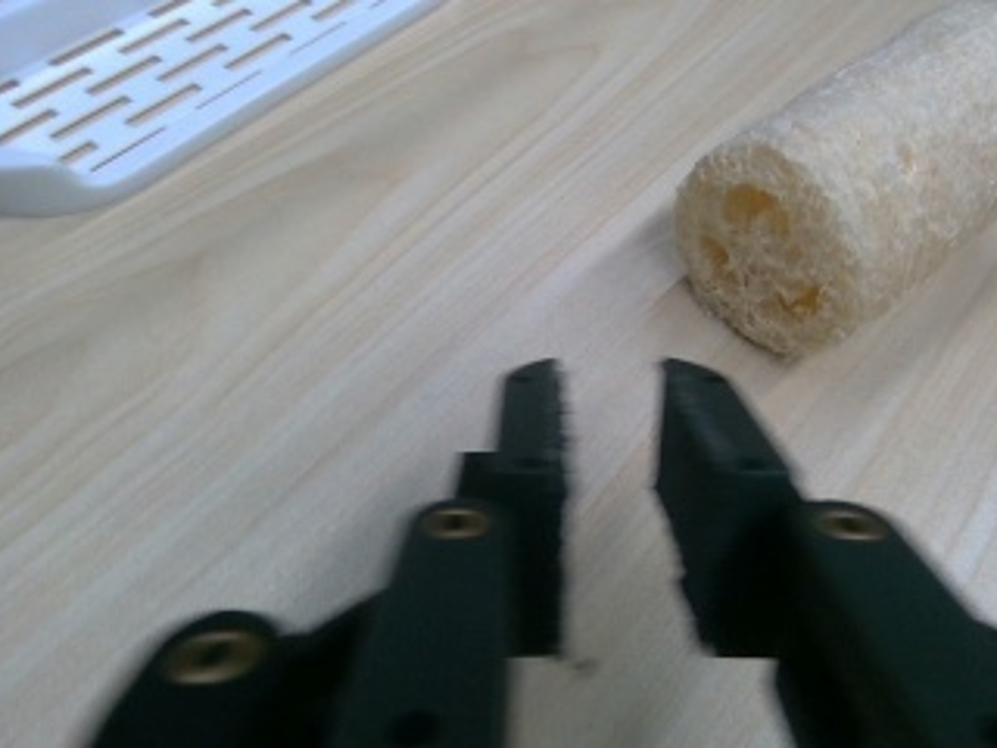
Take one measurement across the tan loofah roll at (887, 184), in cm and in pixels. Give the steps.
Real span: about 4.4 cm
Opposite edges: (823, 81), (937, 263)
Apparent span = sqrt((937 - 823)^2 + (263 - 81)^2) = 215 px
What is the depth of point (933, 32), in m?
0.140
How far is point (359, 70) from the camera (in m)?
0.198
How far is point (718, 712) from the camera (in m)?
0.120
